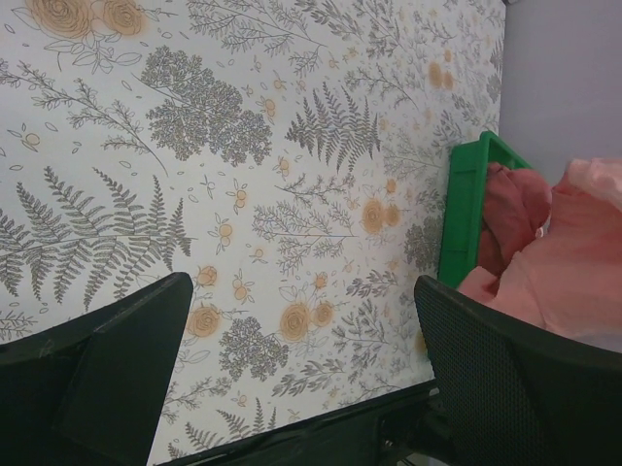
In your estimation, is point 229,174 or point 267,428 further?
point 267,428

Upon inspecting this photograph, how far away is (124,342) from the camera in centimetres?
9.7

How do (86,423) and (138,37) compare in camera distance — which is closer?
(86,423)

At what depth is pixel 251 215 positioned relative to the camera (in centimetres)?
36.2

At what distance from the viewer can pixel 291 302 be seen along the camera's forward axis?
0.398 metres

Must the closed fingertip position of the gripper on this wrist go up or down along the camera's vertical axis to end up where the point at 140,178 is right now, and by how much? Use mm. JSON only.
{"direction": "up", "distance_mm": 63}

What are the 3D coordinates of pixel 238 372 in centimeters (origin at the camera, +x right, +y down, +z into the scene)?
(-6.1, 12.8, 35.7)

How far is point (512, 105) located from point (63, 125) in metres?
0.802

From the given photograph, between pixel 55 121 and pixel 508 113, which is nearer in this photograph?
pixel 55 121

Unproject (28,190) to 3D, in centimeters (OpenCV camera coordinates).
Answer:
(-17.9, -3.0, 24.6)

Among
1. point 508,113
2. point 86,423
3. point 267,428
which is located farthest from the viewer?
point 508,113

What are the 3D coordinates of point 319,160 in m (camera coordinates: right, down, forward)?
(0.017, -0.083, 0.419)

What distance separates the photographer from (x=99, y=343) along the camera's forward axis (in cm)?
8.5

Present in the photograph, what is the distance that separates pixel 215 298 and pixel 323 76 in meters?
0.266

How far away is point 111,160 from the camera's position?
0.914 feet

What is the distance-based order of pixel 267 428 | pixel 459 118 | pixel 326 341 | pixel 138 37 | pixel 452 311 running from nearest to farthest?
pixel 452 311 → pixel 138 37 → pixel 267 428 → pixel 326 341 → pixel 459 118

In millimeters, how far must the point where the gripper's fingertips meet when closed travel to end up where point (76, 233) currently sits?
196

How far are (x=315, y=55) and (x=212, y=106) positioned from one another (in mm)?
147

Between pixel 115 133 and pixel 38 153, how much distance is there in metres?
0.052

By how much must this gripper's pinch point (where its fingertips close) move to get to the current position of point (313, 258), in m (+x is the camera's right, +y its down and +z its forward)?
(0.012, 0.006, 0.268)

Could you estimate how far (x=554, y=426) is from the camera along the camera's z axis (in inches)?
2.63

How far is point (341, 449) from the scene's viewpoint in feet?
1.500

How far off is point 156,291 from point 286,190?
0.280 m

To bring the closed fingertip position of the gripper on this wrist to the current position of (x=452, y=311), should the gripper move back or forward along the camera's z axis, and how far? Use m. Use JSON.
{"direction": "back", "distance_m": 0.037}

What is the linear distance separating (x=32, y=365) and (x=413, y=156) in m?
0.536

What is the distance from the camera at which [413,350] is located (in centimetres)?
55.6

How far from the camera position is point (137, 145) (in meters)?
0.291
